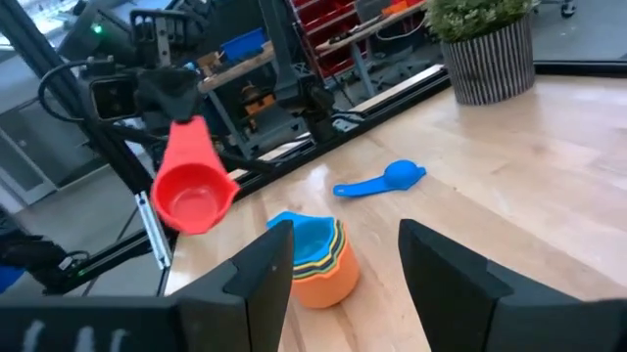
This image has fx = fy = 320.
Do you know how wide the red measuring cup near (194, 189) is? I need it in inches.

2.4 inches.

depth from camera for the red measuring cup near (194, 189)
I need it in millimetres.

266 millimetres.

